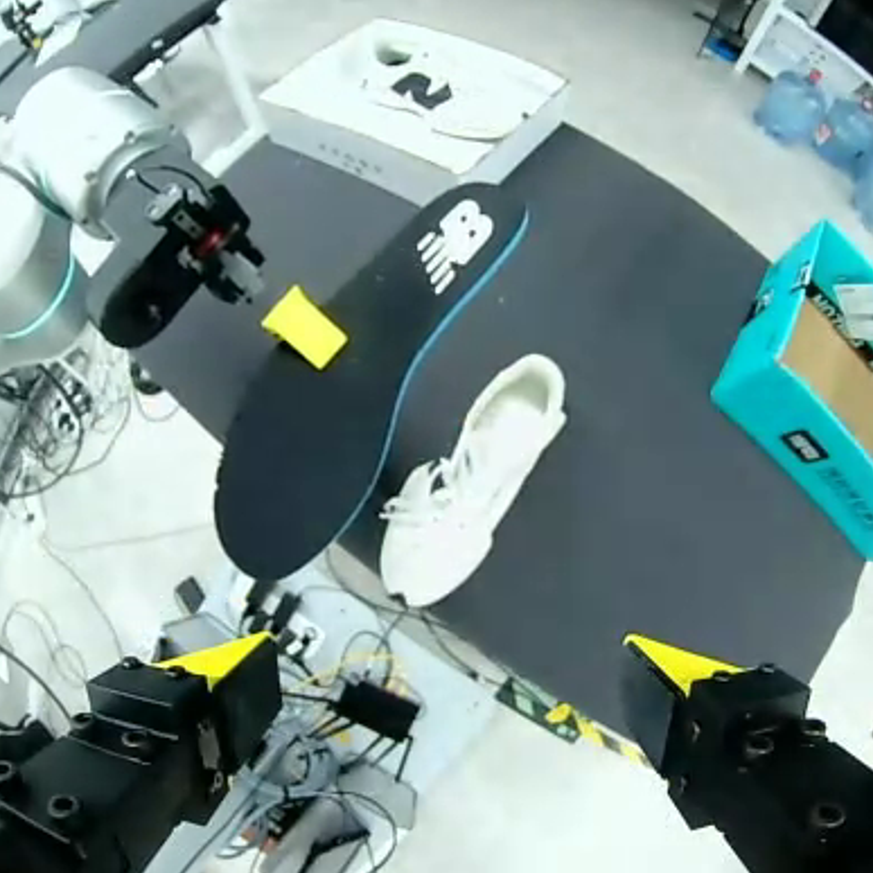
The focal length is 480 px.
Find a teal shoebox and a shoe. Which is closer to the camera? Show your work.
Teal shoebox: at (862, 418), depth ≈ 54.5 cm
Shoe: at (445, 513), depth ≈ 45.2 cm
Depths: 45.2 < 54.5
Closer to the camera: shoe
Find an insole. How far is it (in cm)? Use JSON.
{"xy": [305, 450], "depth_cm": 24.1}
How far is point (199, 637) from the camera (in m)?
1.020
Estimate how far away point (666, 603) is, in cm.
52.4
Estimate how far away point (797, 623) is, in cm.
51.8
